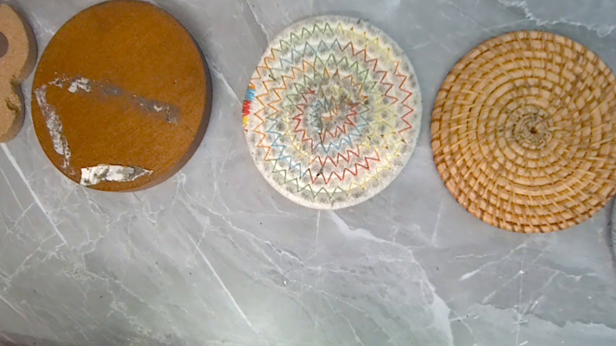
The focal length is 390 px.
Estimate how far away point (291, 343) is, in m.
0.23
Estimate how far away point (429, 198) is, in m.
0.23
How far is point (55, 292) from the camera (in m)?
0.24
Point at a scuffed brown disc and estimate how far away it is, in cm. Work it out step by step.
Pixel: (529, 119)
Edges: (531, 31), (531, 232)
Size in pixels = 232 - 31 = 201 px
True size ~ 10.6 cm
Depth = focal length * true size / size in pixels = 390 * 10.6 / 201 = 20.6 cm
